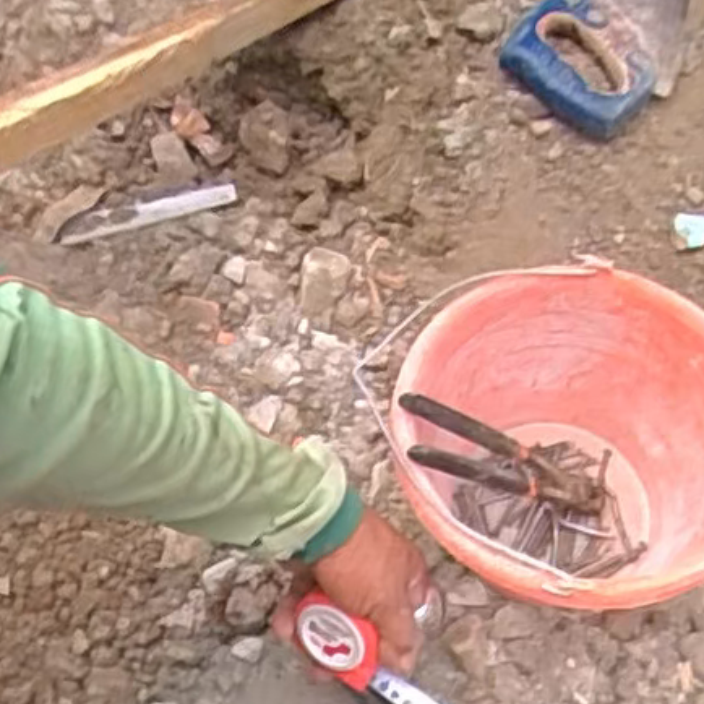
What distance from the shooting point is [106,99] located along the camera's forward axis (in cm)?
73.2

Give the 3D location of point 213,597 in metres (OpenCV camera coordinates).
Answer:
(-0.103, 0.184, 0.705)

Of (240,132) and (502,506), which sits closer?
(502,506)

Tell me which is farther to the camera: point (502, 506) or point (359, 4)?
point (359, 4)

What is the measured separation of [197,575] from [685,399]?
0.38m

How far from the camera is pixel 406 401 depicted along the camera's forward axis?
605 mm

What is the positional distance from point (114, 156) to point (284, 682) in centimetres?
49.2

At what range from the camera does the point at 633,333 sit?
68.5 centimetres

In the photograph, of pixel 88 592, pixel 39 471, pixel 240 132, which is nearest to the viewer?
pixel 39 471

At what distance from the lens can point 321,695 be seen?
0.65m

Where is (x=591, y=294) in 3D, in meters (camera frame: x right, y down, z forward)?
(0.168, -0.039, 0.674)

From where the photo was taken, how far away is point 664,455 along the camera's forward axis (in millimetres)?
722

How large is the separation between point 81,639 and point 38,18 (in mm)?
564

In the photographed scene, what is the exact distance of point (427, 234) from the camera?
85.2cm

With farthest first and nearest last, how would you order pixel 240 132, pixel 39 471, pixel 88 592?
pixel 240 132 → pixel 88 592 → pixel 39 471

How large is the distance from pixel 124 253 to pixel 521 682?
0.47 m

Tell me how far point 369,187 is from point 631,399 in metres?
0.31

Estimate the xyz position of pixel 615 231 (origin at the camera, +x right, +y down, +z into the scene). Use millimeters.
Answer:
(222, -99, 814)

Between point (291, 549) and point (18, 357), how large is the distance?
0.19 metres

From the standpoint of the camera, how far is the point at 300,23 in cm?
88.7

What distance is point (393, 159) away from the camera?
34.35 inches

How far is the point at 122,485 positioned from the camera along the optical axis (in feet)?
1.55
